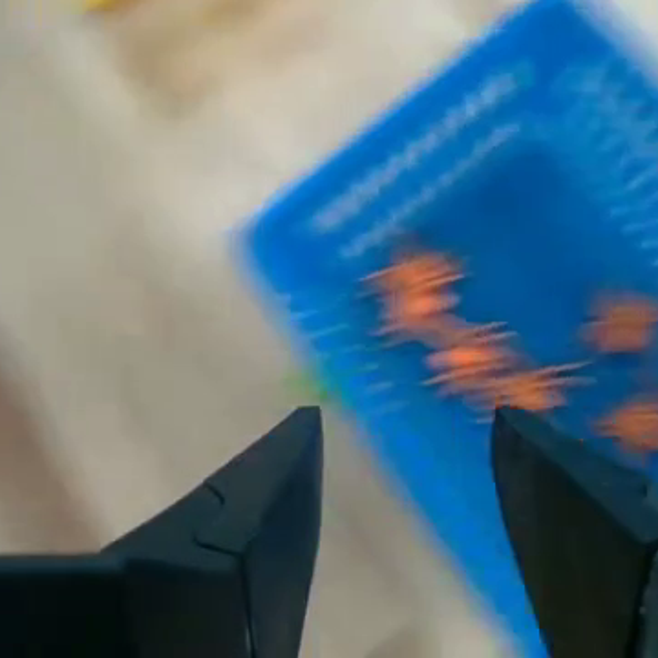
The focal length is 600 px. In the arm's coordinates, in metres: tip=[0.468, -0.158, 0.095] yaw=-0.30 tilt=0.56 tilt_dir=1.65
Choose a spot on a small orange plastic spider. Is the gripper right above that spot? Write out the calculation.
Small orange plastic spider: at (468, 362)
Where the gripper would land: (452, 428)
Gap right in the picture: about 0.006 m
Gap up in the picture: about 0.022 m
Picture right, in the arm's axes = (cos(yaw), sin(yaw)) = (cos(-0.30), sin(-0.30)) = (0.955, -0.296)
Picture up, in the arm's axes = (-sin(yaw), cos(yaw)) = (0.296, 0.955)
Move = gap right * picture right + gap up * picture up = 0.006 * (0.955, -0.296) + 0.022 * (0.296, 0.955) = (0.012, 0.019) m
New position = tip + move = (0.468, -0.158) + (0.012, 0.019) = (0.480, -0.139) m
Distance to move = sqrt(0.012^2 + 0.019^2) = 0.022 m
Lined up (within 0.02 m)? 0.022 >= 0.02, so no
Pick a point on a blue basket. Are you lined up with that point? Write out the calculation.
Blue basket: at (538, 165)
Where the gripper would land: (452, 428)
Gap right in the picture: about 0.031 m
Gap up in the picture: about 0.089 m
Picture right, in the arm's axes = (cos(yaw), sin(yaw)) = (cos(-0.30), sin(-0.30)) = (0.955, -0.296)
Picture up, in the arm's axes = (-sin(yaw), cos(yaw)) = (0.296, 0.955)
Move = gap right * picture right + gap up * picture up = 0.031 * (0.955, -0.296) + 0.089 * (0.296, 0.955) = (0.056, 0.076) m
New position = tip + move = (0.468, -0.158) + (0.056, 0.076) = (0.524, -0.082) m
Distance to move = sqrt(0.056^2 + 0.076^2) = 0.094 m
Lined up (within 0.02 m)? 0.094 >= 0.02, so no
